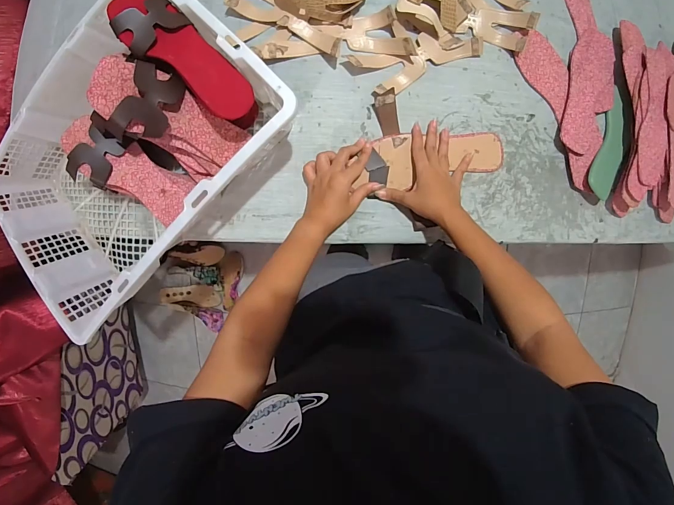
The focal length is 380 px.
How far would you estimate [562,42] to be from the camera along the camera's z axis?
0.479 meters

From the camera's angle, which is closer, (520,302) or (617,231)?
(520,302)

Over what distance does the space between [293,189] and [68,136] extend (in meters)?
0.357

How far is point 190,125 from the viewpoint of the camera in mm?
437

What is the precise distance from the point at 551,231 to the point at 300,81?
46.3 centimetres

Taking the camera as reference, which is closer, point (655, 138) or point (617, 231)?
point (655, 138)

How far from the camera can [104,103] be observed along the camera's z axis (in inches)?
14.30

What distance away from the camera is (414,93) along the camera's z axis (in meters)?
0.515

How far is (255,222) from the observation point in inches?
22.36

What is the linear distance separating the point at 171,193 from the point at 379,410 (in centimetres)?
44.4

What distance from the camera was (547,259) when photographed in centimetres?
126.1

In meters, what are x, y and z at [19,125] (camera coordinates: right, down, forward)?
(-0.498, -0.185, 0.402)

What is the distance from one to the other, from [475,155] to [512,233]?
13.4cm

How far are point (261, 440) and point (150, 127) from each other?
0.377 metres

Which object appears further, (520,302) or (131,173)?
(131,173)

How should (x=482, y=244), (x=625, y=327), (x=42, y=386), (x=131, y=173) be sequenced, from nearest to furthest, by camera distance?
1. (x=482, y=244)
2. (x=131, y=173)
3. (x=42, y=386)
4. (x=625, y=327)

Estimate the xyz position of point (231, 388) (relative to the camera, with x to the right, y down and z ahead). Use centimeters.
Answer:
(-8.8, 11.7, 29.3)

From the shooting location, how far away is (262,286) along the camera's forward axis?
1.323 feet

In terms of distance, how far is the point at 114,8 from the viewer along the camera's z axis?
13.35 inches

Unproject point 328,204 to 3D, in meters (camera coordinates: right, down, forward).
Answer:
(-0.011, -0.064, 0.495)

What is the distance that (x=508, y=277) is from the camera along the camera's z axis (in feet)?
1.211

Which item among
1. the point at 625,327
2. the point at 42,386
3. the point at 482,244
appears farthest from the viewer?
the point at 625,327

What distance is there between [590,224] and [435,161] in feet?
0.997
